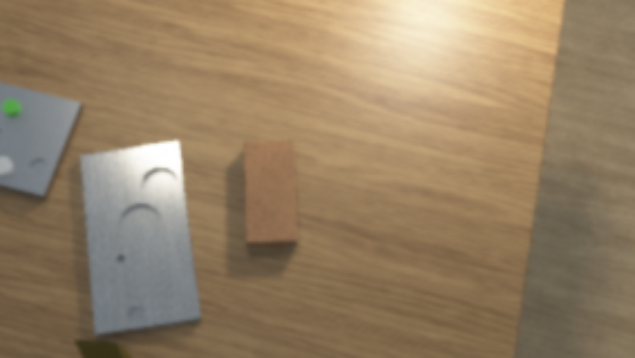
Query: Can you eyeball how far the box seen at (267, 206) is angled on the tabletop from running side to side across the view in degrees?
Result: Roughly 87 deg
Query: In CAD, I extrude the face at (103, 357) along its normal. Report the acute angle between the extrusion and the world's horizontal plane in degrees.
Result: Roughly 13 deg
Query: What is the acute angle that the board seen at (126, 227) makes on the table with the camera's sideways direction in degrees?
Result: Roughly 79 deg
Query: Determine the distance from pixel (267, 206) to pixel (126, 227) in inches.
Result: Roughly 6 inches
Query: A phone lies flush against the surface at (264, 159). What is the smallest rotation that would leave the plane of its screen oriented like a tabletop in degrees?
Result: Roughly 0 deg
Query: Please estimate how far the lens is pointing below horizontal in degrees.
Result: Roughly 67 deg
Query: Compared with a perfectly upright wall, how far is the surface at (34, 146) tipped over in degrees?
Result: Roughly 90 deg
